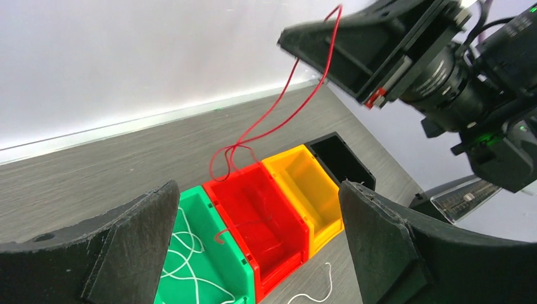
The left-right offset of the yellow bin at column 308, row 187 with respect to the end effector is 87 mm to the right.
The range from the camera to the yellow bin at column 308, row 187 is 565 mm.
